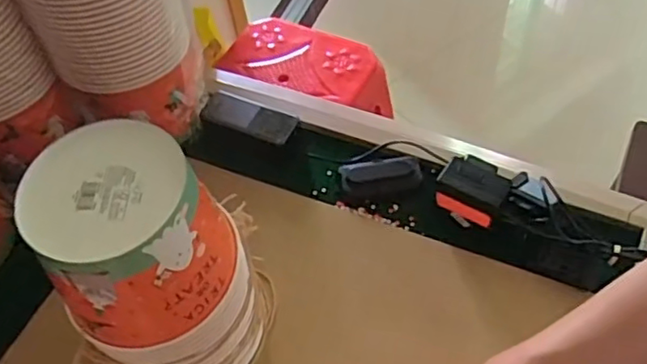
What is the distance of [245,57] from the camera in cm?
120.3

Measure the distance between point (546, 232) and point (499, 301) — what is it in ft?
0.310

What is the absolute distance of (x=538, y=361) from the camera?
1.359 feet

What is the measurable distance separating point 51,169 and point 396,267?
0.397m

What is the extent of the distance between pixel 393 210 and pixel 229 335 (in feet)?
0.898

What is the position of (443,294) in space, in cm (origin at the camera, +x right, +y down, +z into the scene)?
(13.6, 12.8, 70.2)

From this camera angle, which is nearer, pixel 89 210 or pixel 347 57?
pixel 89 210

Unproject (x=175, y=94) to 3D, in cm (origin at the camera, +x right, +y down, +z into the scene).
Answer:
(-18.6, -11.0, 77.1)

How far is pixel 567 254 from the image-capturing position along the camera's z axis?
683 millimetres

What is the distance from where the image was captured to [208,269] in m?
0.516

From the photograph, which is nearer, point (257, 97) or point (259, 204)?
point (259, 204)

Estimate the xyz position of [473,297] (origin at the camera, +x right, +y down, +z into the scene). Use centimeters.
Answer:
(16.9, 13.0, 69.8)

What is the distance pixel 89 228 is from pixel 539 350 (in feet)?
1.089

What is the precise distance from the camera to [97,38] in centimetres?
67.5

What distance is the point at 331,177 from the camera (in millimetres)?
792

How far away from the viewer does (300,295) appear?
2.304ft

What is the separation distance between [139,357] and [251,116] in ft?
1.183

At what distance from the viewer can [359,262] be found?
28.58 inches

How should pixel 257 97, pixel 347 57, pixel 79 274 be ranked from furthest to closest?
pixel 347 57
pixel 257 97
pixel 79 274

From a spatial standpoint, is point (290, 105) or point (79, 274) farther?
point (290, 105)

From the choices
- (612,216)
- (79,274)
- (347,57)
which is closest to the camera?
(79,274)

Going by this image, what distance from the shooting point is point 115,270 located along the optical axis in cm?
44.6

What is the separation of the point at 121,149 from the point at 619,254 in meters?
0.526
